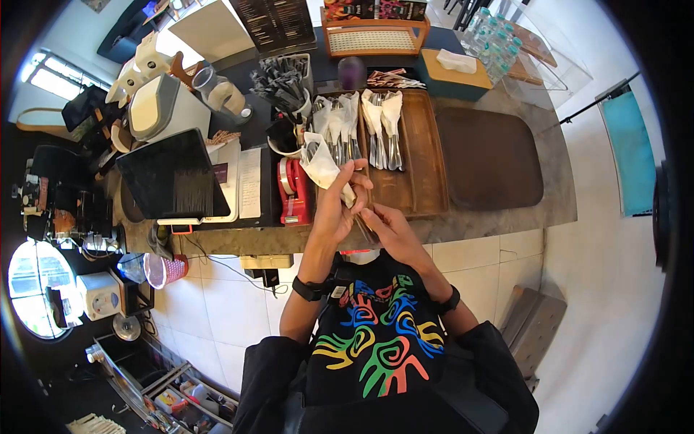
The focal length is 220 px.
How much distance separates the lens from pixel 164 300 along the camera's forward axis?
1.741 metres

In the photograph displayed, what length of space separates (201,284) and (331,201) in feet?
6.169

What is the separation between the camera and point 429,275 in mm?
337

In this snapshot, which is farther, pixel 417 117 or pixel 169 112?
pixel 417 117

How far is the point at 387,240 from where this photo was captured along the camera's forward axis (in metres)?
0.334

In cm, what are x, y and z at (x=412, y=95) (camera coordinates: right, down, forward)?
(23.5, -36.1, 55.7)

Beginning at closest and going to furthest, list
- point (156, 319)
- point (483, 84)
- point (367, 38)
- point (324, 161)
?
point (324, 161)
point (483, 84)
point (367, 38)
point (156, 319)

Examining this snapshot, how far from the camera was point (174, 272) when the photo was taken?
1452mm

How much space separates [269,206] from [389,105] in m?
0.400

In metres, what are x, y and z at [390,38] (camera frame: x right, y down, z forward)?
(0.200, -0.617, 0.560)

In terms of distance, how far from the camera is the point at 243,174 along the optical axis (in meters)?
0.499

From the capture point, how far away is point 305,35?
22.19 inches

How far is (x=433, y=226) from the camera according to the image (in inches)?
21.33

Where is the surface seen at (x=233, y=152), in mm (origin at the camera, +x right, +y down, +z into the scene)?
(-244, -159, 493)

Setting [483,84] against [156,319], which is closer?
[483,84]

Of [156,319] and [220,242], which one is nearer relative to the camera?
[220,242]

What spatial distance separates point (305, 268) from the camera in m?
0.359

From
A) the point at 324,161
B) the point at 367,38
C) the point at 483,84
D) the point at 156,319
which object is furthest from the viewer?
the point at 156,319

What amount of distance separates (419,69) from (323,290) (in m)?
0.657

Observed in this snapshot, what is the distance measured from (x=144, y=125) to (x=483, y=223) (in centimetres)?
89.9

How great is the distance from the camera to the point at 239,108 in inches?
17.24

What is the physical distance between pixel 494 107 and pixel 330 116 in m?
0.560

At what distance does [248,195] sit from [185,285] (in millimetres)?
1834
